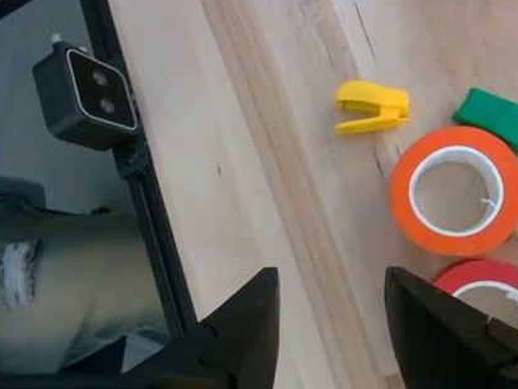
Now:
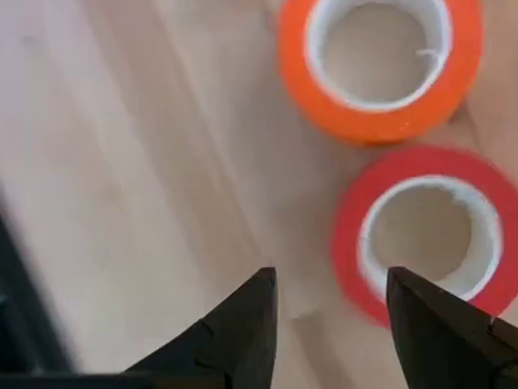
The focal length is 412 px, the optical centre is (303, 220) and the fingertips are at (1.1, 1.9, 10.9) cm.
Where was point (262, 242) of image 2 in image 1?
[367, 320]
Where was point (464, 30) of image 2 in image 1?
[512, 186]
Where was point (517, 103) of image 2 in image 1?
out of view
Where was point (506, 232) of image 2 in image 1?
out of view
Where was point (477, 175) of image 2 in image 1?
out of view
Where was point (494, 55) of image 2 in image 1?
out of view
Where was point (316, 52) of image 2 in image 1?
[412, 191]
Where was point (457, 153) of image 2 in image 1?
[508, 268]
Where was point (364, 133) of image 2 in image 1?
[442, 249]
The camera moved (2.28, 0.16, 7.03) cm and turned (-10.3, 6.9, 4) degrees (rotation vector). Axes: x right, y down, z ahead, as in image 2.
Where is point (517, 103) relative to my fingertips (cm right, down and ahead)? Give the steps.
In image 1: out of view, so can't triangulate
Depth by eye ≈ 13.7 cm
Right of the camera = (x − centre x) × depth ÷ focal length = (517 − 303) × 13.7 ÷ 412 = 7.1 cm
Down from the camera = (y − centre y) × depth ÷ focal length = (103 − 220) × 13.7 ÷ 412 = -3.9 cm
From the fingertips = (right, down, depth) − fingertips = (7.1, -3.9, 13.7) − (1.1, 1.9, 10.9) = (6.0, -5.8, 2.8) cm
Is that point where the fingertips would close? no
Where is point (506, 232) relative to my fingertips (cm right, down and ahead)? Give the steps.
In image 1: out of view, so can't triangulate
Depth by eye ≈ 12.0 cm
Right of the camera = (x − centre x) × depth ÷ focal length = (506 − 303) × 12.0 ÷ 412 = 5.9 cm
Down from the camera = (y − centre y) × depth ÷ focal length = (232 − 220) × 12.0 ÷ 412 = 0.3 cm
From the fingertips = (right, down, depth) − fingertips = (5.9, 0.3, 12.0) − (1.1, 1.9, 10.9) = (4.8, -1.6, 1.1) cm
Is that point where the fingertips would close? no
